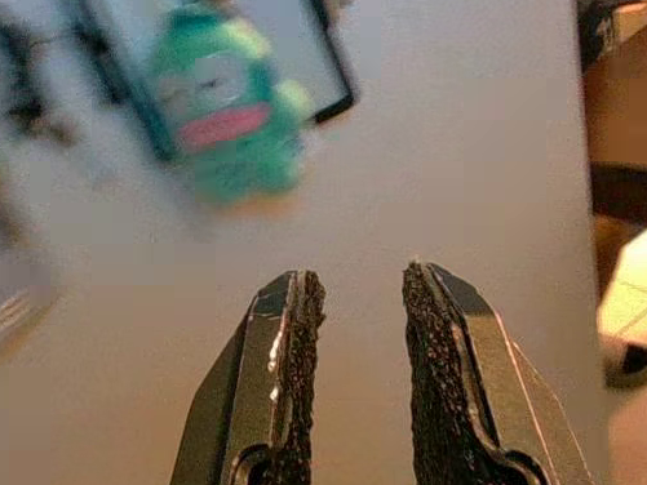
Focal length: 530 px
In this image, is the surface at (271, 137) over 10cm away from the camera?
yes
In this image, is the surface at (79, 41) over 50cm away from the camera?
no
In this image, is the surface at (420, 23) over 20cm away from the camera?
yes
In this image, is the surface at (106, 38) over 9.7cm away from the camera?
yes
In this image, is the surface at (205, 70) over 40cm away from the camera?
no
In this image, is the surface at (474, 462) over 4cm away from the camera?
yes
